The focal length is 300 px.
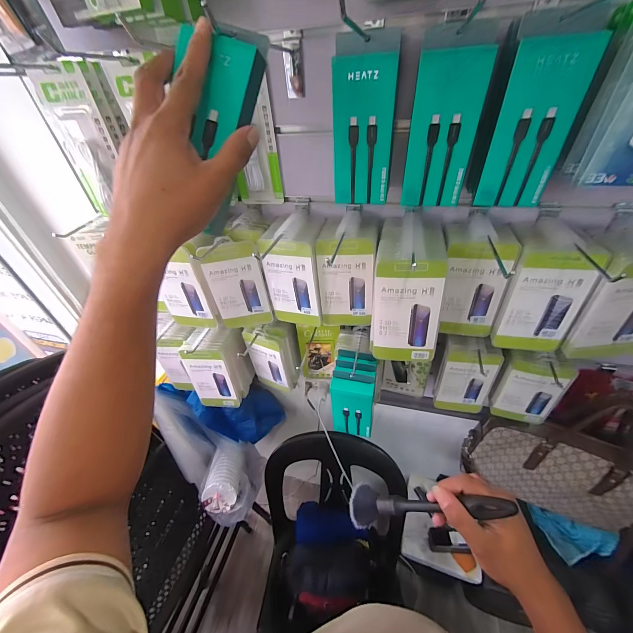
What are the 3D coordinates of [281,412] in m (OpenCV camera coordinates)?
(-0.118, 0.326, 1.004)

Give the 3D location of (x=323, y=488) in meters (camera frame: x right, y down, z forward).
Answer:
(0.023, 0.529, 0.910)

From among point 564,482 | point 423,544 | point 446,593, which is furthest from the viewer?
point 446,593

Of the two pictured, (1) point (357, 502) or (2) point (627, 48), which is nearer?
(2) point (627, 48)

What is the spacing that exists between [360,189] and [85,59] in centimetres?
40.3

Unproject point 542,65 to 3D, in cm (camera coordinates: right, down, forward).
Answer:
(21.3, -23.6, 27.9)

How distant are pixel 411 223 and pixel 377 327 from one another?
164 millimetres

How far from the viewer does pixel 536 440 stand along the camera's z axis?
0.642 meters

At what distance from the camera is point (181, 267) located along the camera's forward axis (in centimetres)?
46.8

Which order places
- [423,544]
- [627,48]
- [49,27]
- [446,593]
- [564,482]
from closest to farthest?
1. [627,48]
2. [49,27]
3. [564,482]
4. [423,544]
5. [446,593]

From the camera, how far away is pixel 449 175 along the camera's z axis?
0.363 meters

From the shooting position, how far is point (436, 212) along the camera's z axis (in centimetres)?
47.1

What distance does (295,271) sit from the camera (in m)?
0.469

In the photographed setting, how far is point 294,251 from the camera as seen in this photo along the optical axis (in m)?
0.445

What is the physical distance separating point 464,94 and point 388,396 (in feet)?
2.146

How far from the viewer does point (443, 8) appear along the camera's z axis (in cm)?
33.1

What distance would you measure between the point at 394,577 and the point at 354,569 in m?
0.199

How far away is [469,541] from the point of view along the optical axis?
32.1 centimetres

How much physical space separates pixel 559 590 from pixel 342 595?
0.611 m

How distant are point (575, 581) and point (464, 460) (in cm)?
35.6

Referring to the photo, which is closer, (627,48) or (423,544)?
(627,48)

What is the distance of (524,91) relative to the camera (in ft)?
0.966
